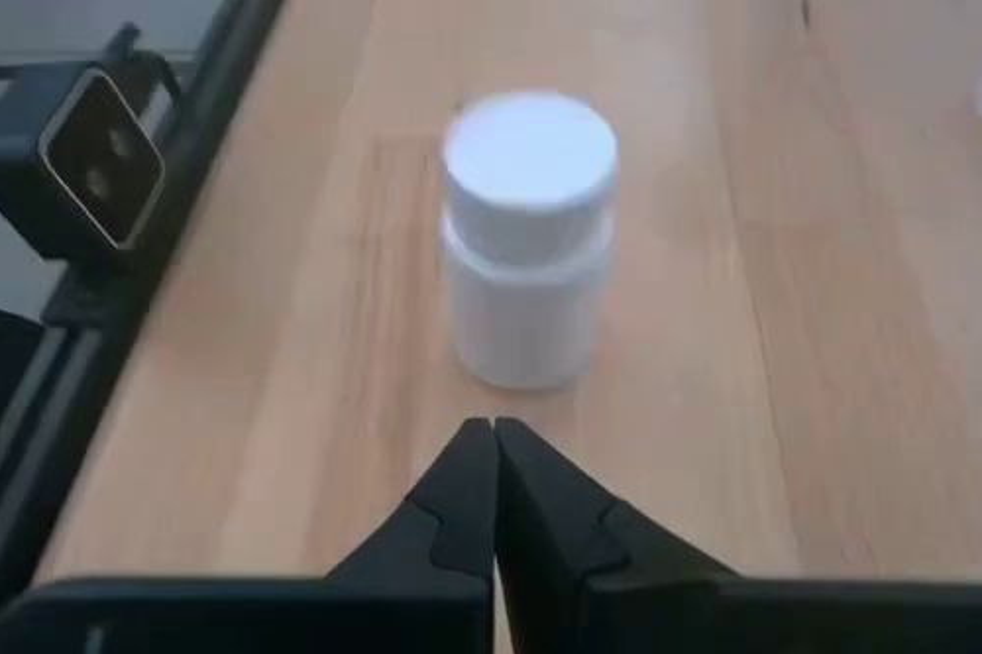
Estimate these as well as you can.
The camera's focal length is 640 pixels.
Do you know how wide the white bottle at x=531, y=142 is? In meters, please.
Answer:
approximately 0.037 m
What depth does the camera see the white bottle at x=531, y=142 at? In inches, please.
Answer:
approximately 5.1 in
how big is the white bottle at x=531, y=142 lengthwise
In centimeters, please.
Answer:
approximately 7.4 cm
